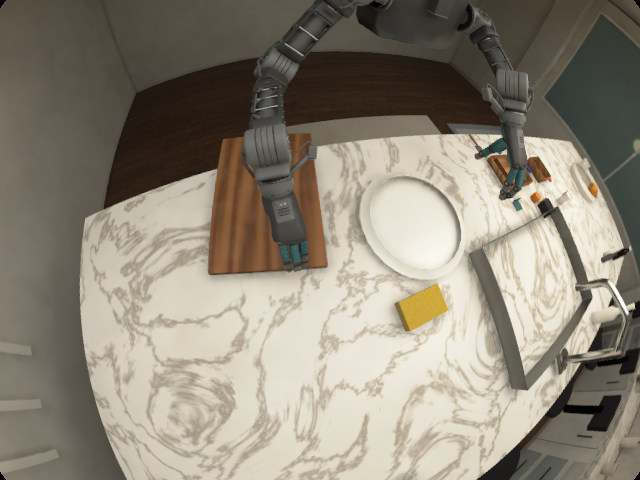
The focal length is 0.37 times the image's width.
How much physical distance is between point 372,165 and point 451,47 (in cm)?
475.0

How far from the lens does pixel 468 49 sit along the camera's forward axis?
109.84 inches

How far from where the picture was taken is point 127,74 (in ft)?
6.32

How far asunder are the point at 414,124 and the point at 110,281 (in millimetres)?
2798

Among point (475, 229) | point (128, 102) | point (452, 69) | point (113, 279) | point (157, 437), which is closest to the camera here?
point (157, 437)

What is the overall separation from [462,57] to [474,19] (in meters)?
4.41

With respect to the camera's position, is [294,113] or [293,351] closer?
[293,351]

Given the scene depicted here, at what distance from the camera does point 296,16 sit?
2.19m

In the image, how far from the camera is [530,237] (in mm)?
714

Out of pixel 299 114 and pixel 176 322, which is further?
pixel 299 114

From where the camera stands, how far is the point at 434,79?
290.4 centimetres

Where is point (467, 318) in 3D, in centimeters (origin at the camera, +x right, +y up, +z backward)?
(42.6, -22.6, -57.1)

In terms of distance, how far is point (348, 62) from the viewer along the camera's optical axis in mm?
2751

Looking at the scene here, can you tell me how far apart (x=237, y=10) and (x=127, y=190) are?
2.54 m

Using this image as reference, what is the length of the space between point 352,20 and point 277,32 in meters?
1.11

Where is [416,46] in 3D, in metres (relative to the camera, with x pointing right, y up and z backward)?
(1.703, 3.414, -2.980)

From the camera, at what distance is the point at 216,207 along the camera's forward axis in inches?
23.99

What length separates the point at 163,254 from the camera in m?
0.56

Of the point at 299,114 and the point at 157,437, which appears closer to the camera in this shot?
the point at 157,437

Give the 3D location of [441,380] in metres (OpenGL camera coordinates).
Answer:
(0.323, -0.374, -0.499)

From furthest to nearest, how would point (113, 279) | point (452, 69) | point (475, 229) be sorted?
point (452, 69) → point (475, 229) → point (113, 279)

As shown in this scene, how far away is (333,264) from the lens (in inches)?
23.57

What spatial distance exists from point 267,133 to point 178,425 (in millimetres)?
691
